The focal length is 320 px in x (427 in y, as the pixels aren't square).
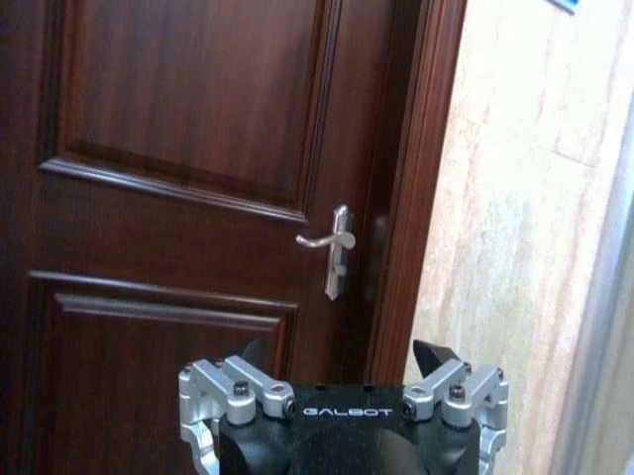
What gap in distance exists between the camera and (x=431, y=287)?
60.1 centimetres

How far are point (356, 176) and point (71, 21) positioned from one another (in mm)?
484

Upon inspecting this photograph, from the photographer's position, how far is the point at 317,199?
0.610 m

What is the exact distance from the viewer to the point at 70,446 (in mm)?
537

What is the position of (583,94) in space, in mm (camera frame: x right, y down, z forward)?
(545, -229, 662)

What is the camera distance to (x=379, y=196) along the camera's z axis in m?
0.592

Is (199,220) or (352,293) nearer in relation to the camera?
(199,220)

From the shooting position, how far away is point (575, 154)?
2.214 feet

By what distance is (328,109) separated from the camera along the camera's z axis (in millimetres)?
596

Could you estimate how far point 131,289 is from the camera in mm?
532

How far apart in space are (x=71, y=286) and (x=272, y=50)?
43.8 centimetres

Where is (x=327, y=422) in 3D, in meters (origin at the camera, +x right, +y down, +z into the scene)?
(0.002, 0.051, 0.120)

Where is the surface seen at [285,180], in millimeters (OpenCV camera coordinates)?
(-66, -84, 589)

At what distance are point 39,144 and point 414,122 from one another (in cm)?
58.1

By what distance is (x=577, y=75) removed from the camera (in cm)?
65.1

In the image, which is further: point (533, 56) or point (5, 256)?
point (533, 56)

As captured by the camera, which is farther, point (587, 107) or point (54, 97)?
point (587, 107)

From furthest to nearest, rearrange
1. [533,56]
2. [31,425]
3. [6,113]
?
[533,56] > [31,425] > [6,113]

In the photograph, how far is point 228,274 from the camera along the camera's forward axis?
57.7 centimetres

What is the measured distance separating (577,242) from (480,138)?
1.078 ft

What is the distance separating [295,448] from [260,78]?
52.7cm

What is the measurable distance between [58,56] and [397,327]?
24.20 inches

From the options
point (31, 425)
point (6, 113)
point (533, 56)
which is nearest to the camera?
point (6, 113)
